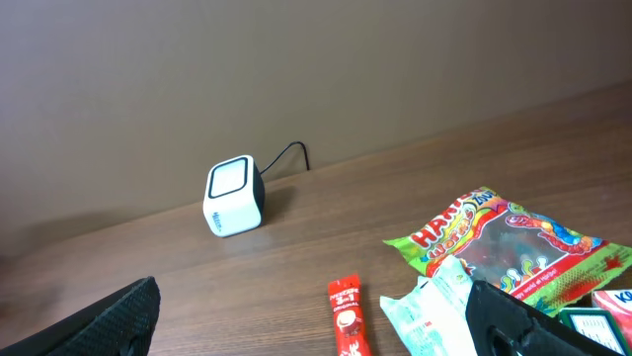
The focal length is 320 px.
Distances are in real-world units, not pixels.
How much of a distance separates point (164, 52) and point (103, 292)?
1.370ft

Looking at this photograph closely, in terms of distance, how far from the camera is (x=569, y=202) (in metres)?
0.340

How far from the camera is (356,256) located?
1.250 ft

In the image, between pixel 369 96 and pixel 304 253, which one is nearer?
pixel 304 253

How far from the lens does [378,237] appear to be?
0.398m

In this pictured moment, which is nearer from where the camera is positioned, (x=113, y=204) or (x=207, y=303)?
(x=207, y=303)

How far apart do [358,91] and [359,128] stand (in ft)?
0.228

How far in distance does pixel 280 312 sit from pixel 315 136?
0.358 meters

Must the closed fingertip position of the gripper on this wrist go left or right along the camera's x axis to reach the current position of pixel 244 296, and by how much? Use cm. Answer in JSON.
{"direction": "left", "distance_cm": 8.3}

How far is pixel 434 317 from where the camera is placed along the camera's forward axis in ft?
0.802

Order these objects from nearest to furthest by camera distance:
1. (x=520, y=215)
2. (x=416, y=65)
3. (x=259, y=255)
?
1. (x=520, y=215)
2. (x=259, y=255)
3. (x=416, y=65)

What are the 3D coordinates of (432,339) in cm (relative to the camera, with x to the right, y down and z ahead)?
(8.8, 11.9, 23.4)

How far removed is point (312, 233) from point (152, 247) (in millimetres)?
335

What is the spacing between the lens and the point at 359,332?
0.270 metres

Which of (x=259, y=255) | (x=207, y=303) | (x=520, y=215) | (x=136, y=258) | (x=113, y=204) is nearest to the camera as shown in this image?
(x=520, y=215)

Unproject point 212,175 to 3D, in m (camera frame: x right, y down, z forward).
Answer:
(-0.178, -0.003, 0.569)

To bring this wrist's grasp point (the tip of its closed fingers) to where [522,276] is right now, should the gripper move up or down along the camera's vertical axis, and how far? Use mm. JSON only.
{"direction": "down", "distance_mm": 43}

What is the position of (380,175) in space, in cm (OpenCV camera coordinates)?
(11.3, -0.3, 53.3)

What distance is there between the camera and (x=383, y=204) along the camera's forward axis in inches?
18.04

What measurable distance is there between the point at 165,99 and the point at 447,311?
589 millimetres

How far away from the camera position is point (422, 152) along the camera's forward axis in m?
0.553

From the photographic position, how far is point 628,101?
0.469 meters

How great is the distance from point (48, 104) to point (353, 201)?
0.637 meters

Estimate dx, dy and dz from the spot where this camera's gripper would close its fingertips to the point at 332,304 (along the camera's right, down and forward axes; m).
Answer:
(0.019, 0.089, 0.218)

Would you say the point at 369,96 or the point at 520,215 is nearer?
the point at 520,215

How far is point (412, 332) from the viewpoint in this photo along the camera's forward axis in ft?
0.814

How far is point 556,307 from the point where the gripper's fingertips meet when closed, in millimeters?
230
